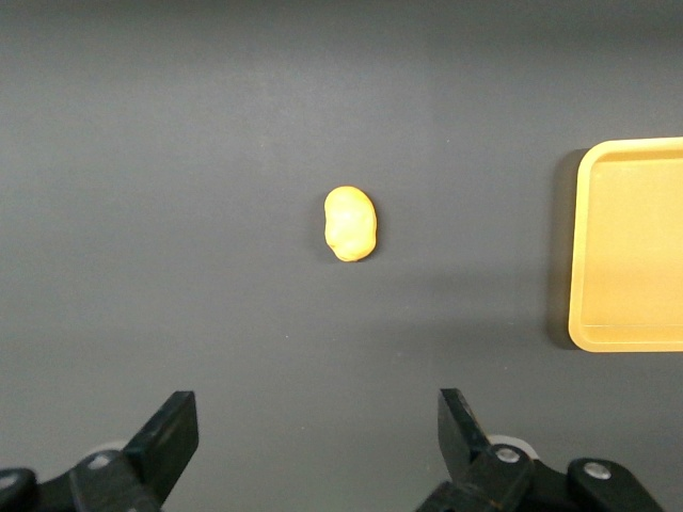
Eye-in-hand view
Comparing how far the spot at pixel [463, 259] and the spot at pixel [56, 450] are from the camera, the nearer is the spot at pixel [463, 259].
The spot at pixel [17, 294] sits 24.0 in from the camera.
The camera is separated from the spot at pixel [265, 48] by 20.3 in.
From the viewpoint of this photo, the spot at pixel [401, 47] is 19.8 in away.
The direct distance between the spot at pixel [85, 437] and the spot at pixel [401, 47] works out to 29.1 in.
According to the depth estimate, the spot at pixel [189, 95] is 21.1 in from the camera.
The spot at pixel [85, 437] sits 25.6 in from the camera.
